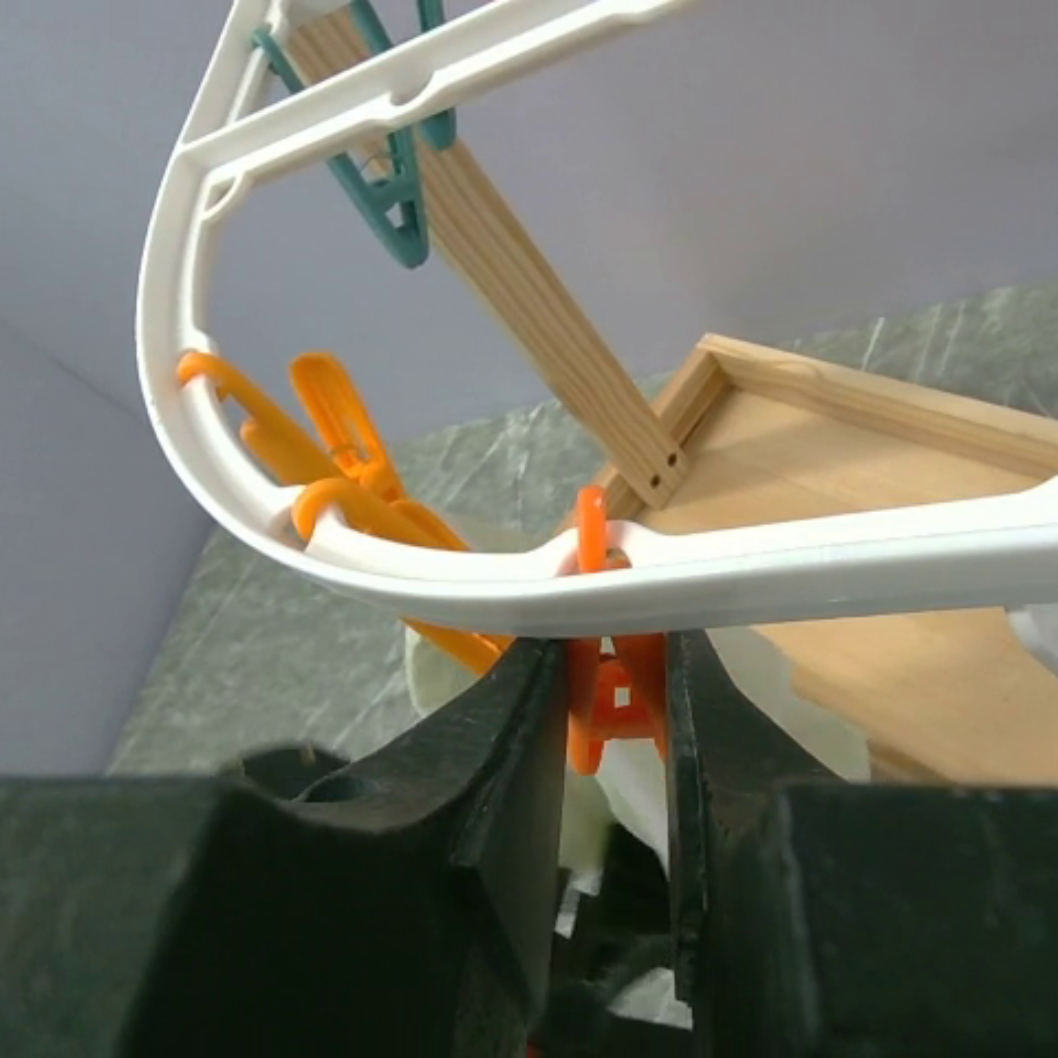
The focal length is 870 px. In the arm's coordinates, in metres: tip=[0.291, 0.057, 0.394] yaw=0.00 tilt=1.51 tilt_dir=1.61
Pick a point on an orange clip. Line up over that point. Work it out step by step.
Orange clip: at (616, 688)
Where the gripper would land: (1002, 967)
Offset right in the picture ≈ -0.001 m
Offset up in the picture ≈ -0.011 m (as if seen from straight overhead; perspective puts the point's pixel above the landing spot)
Picture right, in the arm's axes = (cos(yaw), sin(yaw)) = (cos(0.00), sin(0.00)) = (1.000, 0.000)
Picture up, in the arm's axes = (-sin(yaw), cos(yaw)) = (0.000, 1.000)
Move = offset right × picture right + offset up × picture up = -0.001 × (1.000, 0.000) + (-0.011) × (0.000, 1.000) = (-0.001, -0.011) m
New position = tip + move = (0.291, 0.057) + (-0.001, -0.011) = (0.290, 0.046) m
Distance to move = √((-0.001)² + (-0.011)²) = 0.011 m
Lined up before the move (within 0.02 m)? 0.011 < 0.02, so yes
